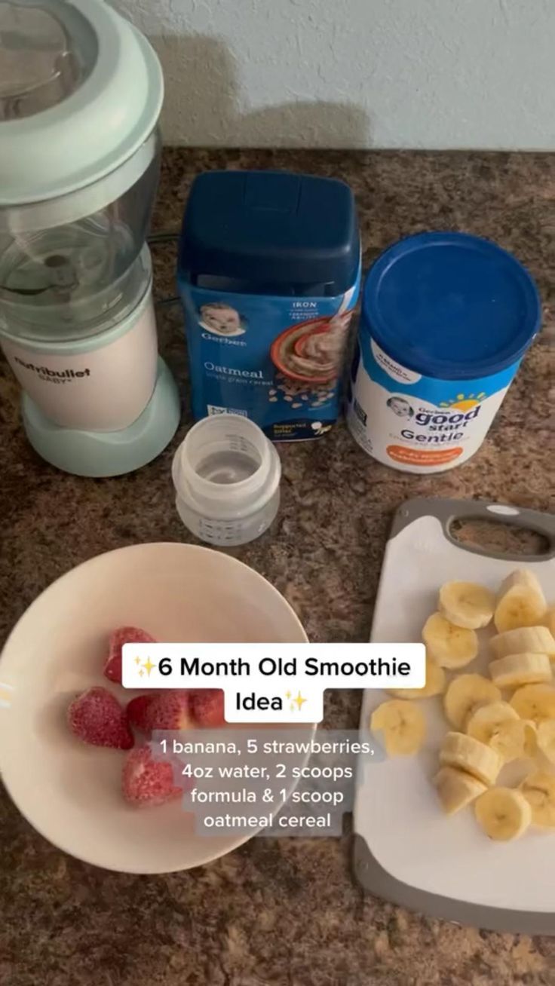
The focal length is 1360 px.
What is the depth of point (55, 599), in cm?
75.8
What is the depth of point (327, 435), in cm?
86.8
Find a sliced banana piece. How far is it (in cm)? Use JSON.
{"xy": [519, 601], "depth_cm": 78.4}
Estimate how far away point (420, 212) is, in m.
0.926
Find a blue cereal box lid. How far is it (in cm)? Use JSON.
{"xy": [270, 234], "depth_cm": 72.6}
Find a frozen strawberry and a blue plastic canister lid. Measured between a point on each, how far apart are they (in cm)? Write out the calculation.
Frozen strawberry: pixel (99, 720), depth: about 74.6 cm
Blue plastic canister lid: pixel (452, 306), depth: about 77.7 cm
Offset in the image plane: about 30.4 cm
Depth offset = 77.7 - 74.6 = 3.1 cm
Straight-line distance = sqrt(offset in the image plane^2 + depth offset^2) = sqrt(30.4^2 + 3.1^2) = 30.6 cm
